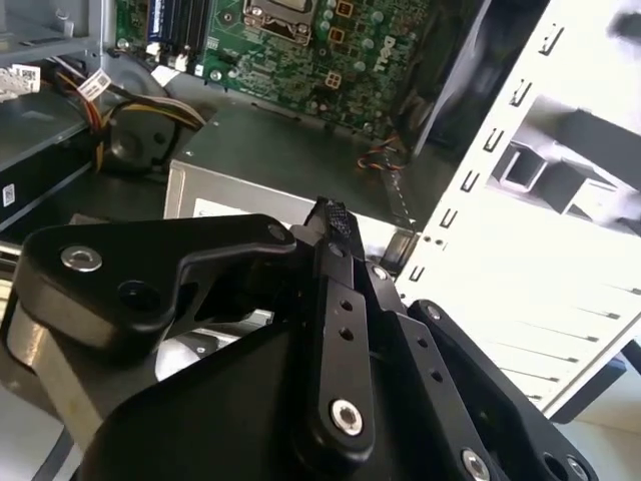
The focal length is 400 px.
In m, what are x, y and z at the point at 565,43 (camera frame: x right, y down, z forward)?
(0.101, -0.080, 0.161)

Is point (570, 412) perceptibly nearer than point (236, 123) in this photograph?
No

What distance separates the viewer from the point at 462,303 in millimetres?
458

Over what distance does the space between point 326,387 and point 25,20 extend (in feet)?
1.247

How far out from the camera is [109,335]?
0.208ft

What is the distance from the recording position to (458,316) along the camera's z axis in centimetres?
46.9

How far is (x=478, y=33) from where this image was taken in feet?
0.581

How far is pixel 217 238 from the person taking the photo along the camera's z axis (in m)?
0.095

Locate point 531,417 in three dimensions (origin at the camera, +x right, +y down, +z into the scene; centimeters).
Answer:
(4.6, 3.8, 8.5)

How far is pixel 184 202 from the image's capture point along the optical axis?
22.1 cm

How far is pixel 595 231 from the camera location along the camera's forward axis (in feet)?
1.340

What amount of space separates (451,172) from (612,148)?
18.3cm

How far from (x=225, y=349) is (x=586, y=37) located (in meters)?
0.372

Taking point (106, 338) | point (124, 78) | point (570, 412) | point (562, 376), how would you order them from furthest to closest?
1. point (570, 412)
2. point (562, 376)
3. point (124, 78)
4. point (106, 338)

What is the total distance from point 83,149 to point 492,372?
32.5 cm

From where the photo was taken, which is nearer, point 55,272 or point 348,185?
point 55,272

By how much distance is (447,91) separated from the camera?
0.188 meters

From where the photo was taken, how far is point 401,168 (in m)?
0.286

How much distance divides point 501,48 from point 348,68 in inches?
6.19

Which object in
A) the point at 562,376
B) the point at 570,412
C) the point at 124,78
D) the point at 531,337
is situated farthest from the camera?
the point at 570,412

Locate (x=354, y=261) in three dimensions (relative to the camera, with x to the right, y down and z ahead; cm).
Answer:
(1.1, 0.7, 12.5)

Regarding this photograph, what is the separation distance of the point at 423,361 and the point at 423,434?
17 millimetres

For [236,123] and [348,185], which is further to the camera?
[236,123]
